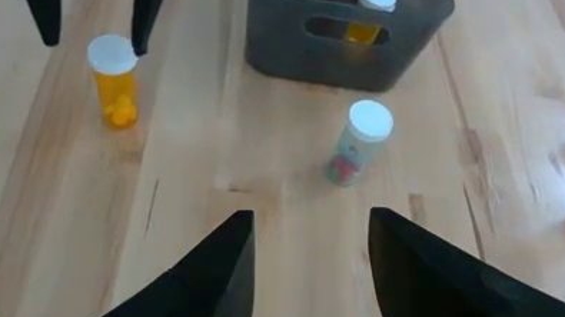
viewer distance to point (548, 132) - 37.7 centimeters
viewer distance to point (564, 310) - 6.4 centimeters
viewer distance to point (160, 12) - 36.9 centimeters
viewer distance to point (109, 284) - 24.6 centimeters
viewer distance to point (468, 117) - 36.8 centimeters
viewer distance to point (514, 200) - 33.1 centimeters
